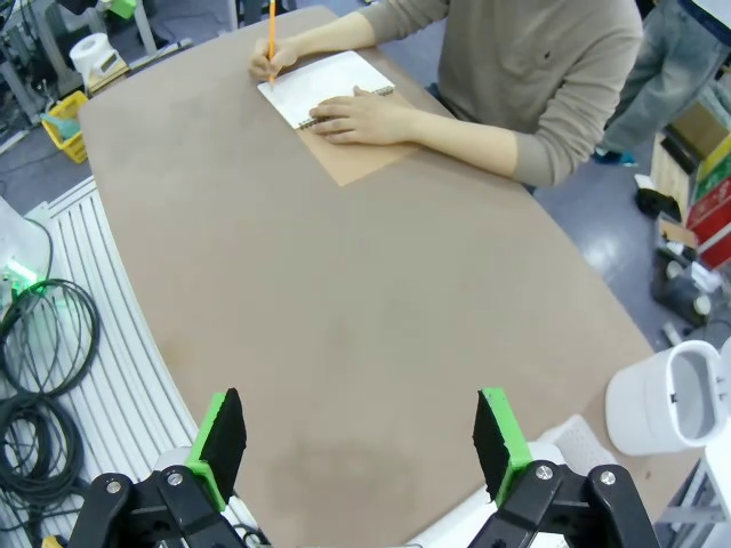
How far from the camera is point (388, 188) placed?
2.013 feet

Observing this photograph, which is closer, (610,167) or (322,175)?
(322,175)

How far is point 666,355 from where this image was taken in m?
0.40

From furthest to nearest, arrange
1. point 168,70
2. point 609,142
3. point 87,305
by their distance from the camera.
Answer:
point 609,142 > point 168,70 > point 87,305

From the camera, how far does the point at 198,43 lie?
199.7cm

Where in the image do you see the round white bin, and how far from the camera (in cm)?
[668, 407], 36.7 cm

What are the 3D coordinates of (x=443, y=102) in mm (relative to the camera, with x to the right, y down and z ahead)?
(192, -446, 944)

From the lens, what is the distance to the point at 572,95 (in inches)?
22.30

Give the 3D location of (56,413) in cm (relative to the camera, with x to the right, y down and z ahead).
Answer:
(-52.5, 22.1, 54.2)

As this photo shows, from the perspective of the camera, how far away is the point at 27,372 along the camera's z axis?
0.58 metres

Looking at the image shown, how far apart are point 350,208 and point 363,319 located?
169 millimetres

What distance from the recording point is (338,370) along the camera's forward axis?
501mm

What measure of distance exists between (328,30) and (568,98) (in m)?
0.46

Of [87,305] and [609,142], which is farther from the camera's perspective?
[609,142]

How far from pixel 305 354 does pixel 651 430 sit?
443mm

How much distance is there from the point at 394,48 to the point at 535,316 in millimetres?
2035

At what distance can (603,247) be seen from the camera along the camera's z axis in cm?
169.9

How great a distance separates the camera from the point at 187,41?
1971mm
